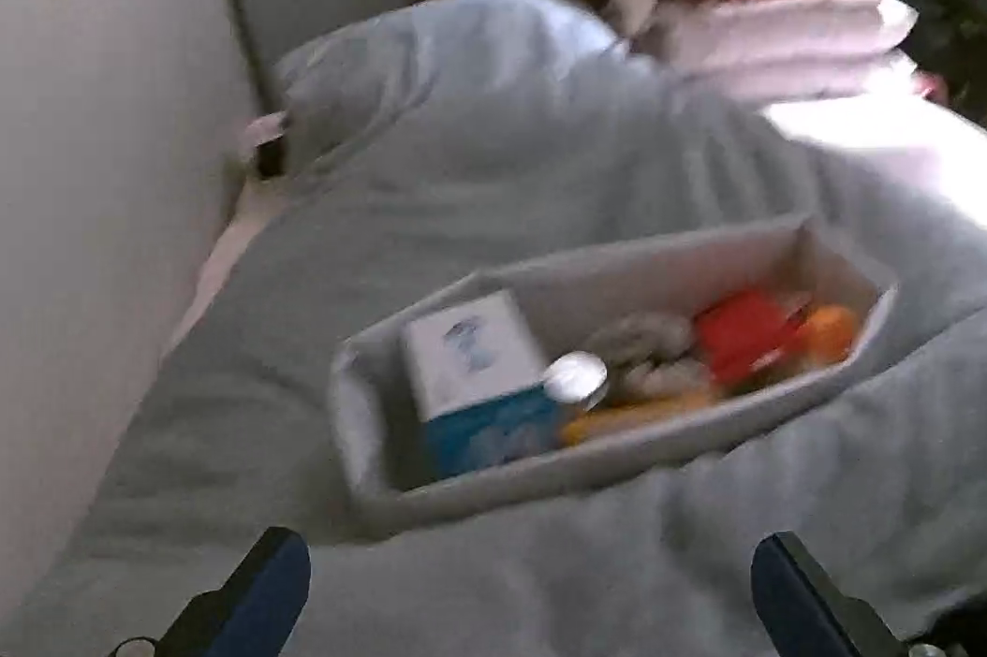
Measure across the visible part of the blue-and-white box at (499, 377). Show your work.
True size ~ 6.6 cm
Opposite edges: (415, 400), (546, 365)
Size in the image = sqrt((546 - 415)**2 + (400 - 365)**2) = 136 px
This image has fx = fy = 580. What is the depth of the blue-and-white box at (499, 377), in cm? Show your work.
Depth = focal length * true size / size in the image = 580 * 6.6 / 136 = 28.1 cm
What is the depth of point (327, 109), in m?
0.75
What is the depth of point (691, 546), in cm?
23.1
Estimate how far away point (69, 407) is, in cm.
41.6
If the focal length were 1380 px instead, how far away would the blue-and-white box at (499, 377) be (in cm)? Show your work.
Depth = focal length * true size / size in the image = 1380 * 6.6 / 136 = 67.0 cm
